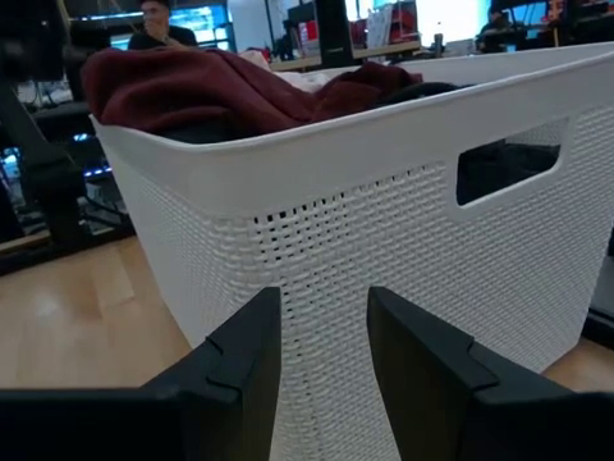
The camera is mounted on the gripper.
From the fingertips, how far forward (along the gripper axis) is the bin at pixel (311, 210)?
Roughly 2.1 inches.
